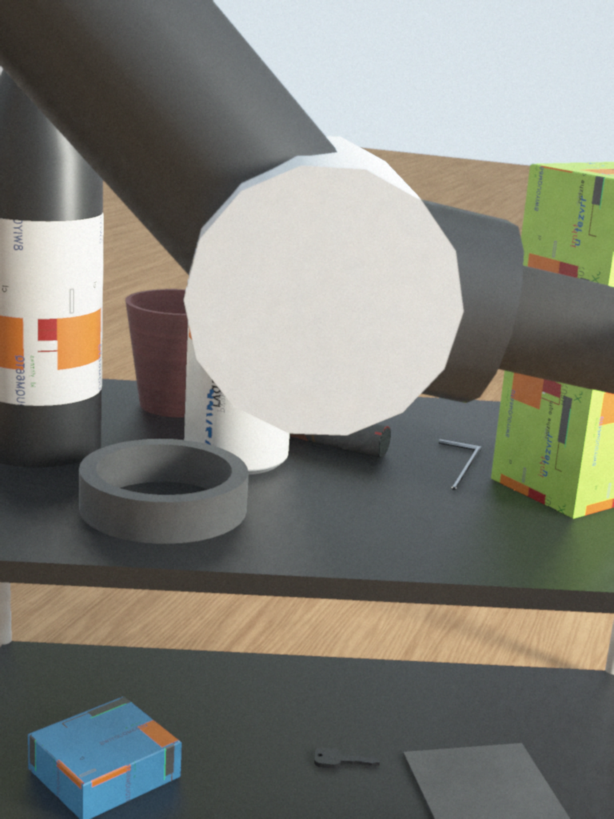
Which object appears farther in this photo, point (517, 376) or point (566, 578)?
point (517, 376)

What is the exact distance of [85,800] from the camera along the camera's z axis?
738 mm

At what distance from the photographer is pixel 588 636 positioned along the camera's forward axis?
1.04 metres

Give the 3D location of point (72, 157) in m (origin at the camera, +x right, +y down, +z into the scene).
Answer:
(-0.132, -0.142, 0.650)

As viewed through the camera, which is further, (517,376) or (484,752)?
(484,752)

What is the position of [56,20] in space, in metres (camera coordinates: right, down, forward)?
(-0.083, -0.129, 0.382)

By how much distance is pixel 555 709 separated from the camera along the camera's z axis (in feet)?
2.96

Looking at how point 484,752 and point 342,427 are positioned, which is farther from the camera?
point 484,752

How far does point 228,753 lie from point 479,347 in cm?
49.5

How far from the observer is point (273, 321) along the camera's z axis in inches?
15.59

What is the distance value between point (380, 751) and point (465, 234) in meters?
0.52

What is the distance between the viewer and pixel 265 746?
83.2 centimetres

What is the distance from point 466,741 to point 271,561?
333 mm

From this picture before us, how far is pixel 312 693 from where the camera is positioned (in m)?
0.90

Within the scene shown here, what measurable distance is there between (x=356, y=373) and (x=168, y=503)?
0.23m

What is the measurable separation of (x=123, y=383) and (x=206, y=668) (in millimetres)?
242

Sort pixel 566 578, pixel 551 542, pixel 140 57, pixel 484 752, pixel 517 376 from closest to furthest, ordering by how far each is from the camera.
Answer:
pixel 140 57, pixel 566 578, pixel 551 542, pixel 517 376, pixel 484 752

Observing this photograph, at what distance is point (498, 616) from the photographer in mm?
1066

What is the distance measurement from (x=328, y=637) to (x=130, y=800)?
0.29 m

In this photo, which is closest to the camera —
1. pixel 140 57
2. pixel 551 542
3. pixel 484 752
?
pixel 140 57

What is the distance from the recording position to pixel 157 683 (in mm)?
901

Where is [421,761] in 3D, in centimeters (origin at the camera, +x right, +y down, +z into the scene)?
(8.2, 25.1, 82.1)

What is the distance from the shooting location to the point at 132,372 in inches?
67.02
